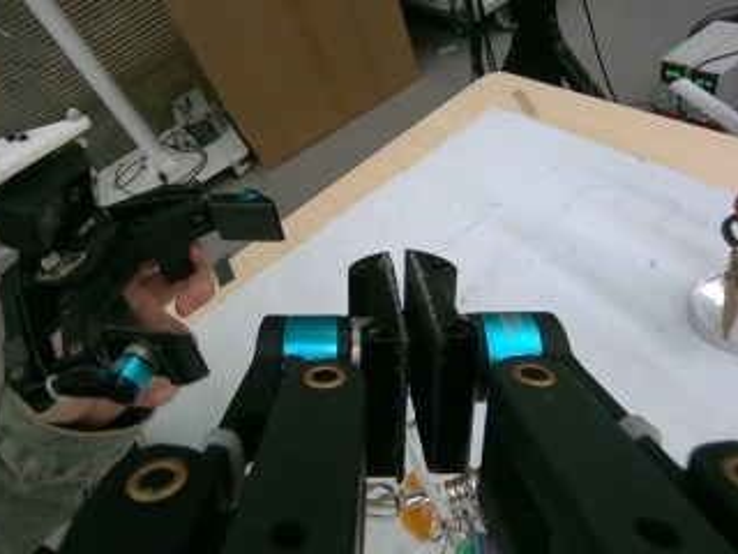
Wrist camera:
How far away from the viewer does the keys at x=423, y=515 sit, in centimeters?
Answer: It's about 31.6 centimeters away.
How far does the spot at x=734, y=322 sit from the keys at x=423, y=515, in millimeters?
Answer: Around 231 millimeters, point to point.
